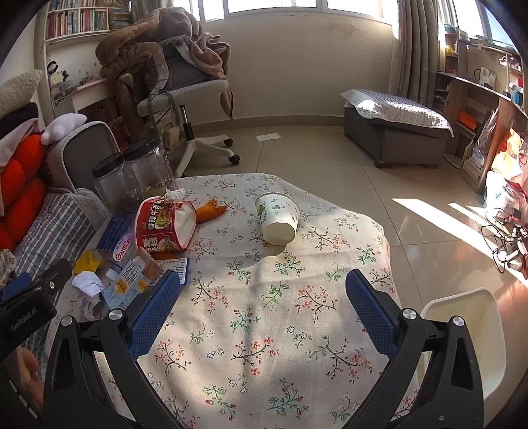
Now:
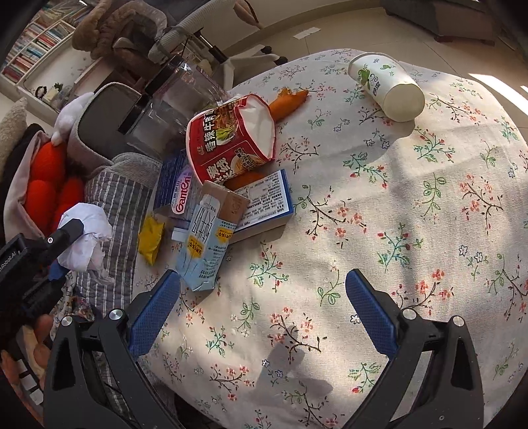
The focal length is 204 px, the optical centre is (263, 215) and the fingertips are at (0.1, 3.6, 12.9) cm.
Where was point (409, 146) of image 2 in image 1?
[272, 262]
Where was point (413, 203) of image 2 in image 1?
[260, 297]
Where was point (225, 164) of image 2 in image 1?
[156, 241]
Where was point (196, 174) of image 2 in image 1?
[136, 239]
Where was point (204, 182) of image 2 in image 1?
[139, 248]
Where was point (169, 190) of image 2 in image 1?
[113, 240]
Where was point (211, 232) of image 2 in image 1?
[135, 280]
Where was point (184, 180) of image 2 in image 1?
[127, 239]
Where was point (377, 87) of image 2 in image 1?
[263, 221]
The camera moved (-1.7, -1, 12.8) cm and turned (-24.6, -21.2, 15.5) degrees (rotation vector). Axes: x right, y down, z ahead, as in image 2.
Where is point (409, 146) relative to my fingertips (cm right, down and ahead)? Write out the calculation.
Match in image 1: (272, 262)
Lens distortion: too large to triangulate
Depth by eye ≈ 15.3 cm
Right of the camera ≈ 14.2 cm
Down from the camera ≈ -6.8 cm
From the fingertips = (right, down, depth) − fingertips = (14.2, -6.8, 15.3) − (0.1, 3.6, 12.9) = (14.1, -10.4, 2.4) cm
Between the fingers? no
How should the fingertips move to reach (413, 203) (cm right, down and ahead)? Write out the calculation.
Match in image 1: (260, 297)
Lens distortion: too large to triangulate
Depth by eye ≈ 13.8 cm
Right of the camera ≈ 12.7 cm
Down from the camera ≈ -1.0 cm
From the fingertips = (right, down, depth) − fingertips = (12.7, -1.0, 13.8) − (0.1, 3.6, 12.9) = (12.6, -4.6, 0.9) cm
Between the fingers? no
